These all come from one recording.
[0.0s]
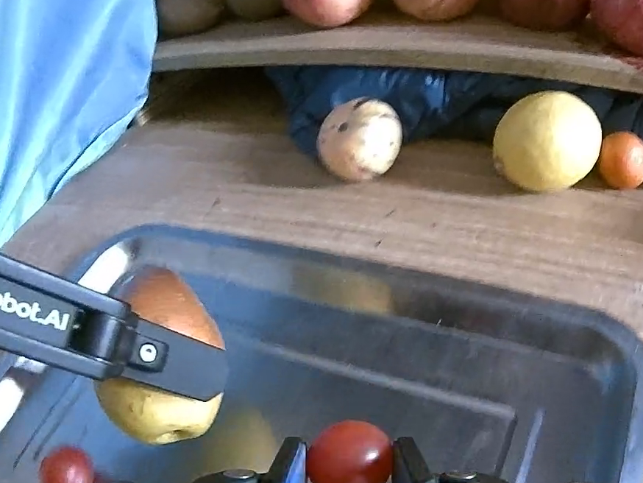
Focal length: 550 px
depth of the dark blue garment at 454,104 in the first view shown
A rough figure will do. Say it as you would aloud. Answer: three hundred twenty-three millimetres
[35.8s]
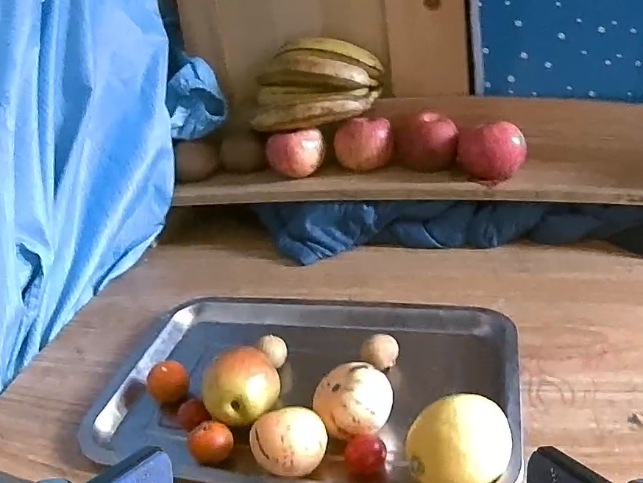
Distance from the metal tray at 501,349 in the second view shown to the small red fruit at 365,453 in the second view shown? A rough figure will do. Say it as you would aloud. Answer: one hundred forty-seven millimetres
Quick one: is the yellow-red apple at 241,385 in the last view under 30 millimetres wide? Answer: nope
